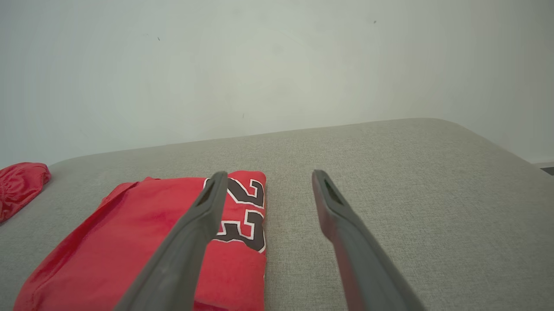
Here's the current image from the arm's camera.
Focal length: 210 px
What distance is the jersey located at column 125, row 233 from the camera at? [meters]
0.215

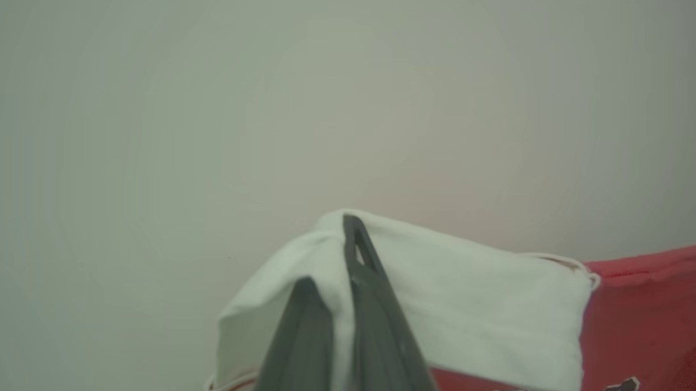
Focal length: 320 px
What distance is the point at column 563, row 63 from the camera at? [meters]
0.349

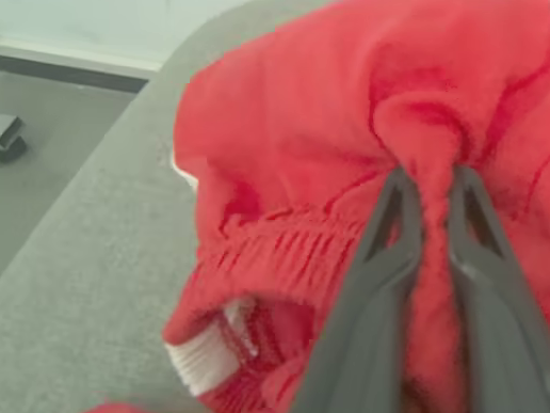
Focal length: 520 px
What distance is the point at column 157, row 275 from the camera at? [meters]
0.212

